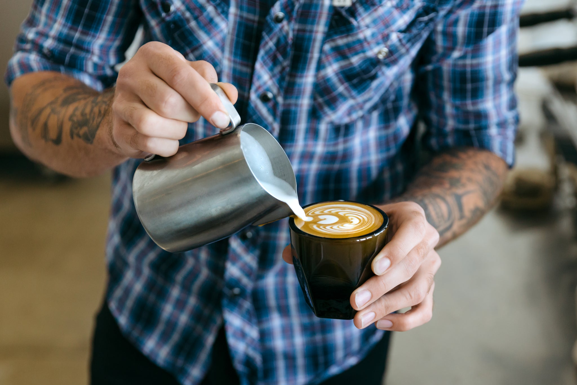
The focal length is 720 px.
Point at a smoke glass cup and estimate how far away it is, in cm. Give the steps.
Pixel: (334, 267)
Edge pixels: (307, 303), (379, 209)
Span in pixels = sqrt((379 - 307)^2 + (303 - 209)^2) = 118 px
Real span: about 9.0 cm
Distance from the camera = focal length * real span / span in pixels = 720 * 9.0 / 118 = 54.9 cm
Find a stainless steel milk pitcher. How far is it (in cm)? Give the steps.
Pixel: (209, 187)
Edge pixels: (140, 220), (284, 152)
Span in pixels = sqrt((284 - 140)^2 + (220 - 152)^2) = 159 px
Real span: about 11.5 cm
Distance from the camera = focal length * real span / span in pixels = 720 * 11.5 / 159 = 52.1 cm
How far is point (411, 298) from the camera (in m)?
0.57
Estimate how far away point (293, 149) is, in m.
0.66
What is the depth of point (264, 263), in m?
0.68
